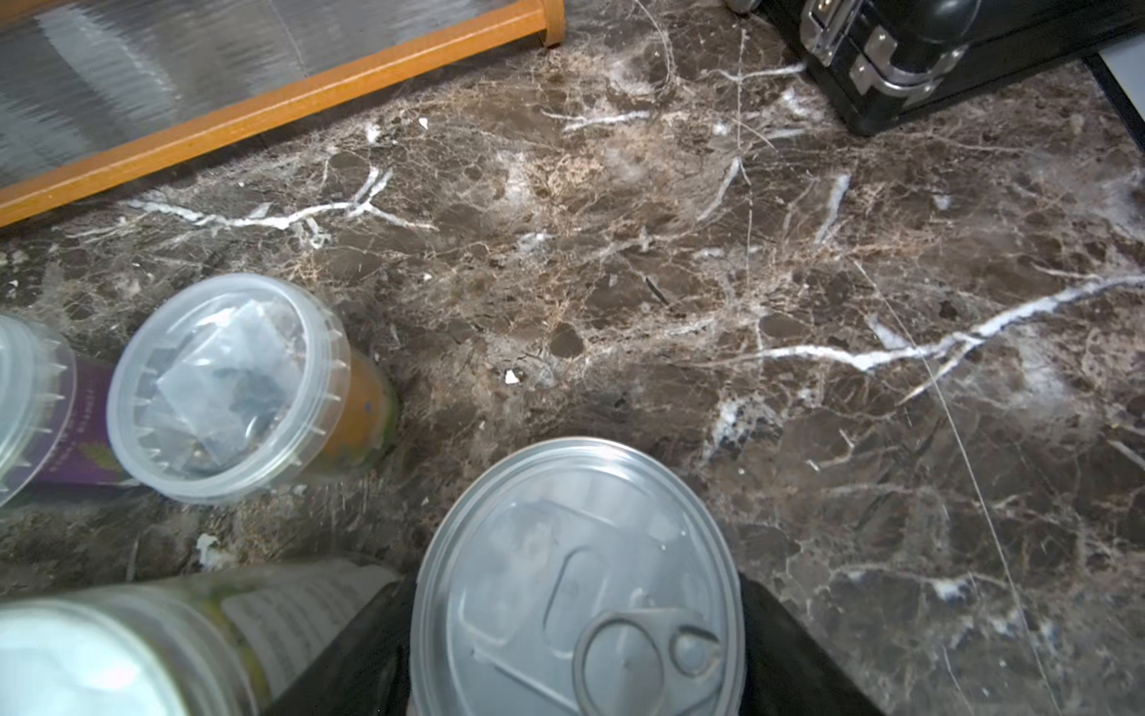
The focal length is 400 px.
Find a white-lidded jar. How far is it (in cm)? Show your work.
Pixel: (236, 369)
Edge pixels: (217, 276), (269, 486)
Span in pixels = √((269 - 217)² + (486 - 276)²) = 216 px
Real span ≈ 6.9 cm
Distance = focal length · real span / span in pixels = 400 · 6.9 / 216 = 12.8 cm
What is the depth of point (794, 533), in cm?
15.9
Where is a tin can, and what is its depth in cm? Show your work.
Pixel: (578, 607)
Edge pixels: (418, 576), (737, 576)
Span in pixels = 737 - 418 = 319 px
Real span ≈ 7.3 cm
Distance = focal length · real span / span in pixels = 400 · 7.3 / 319 = 9.2 cm
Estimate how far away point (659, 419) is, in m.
0.175
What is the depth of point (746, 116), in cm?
21.8
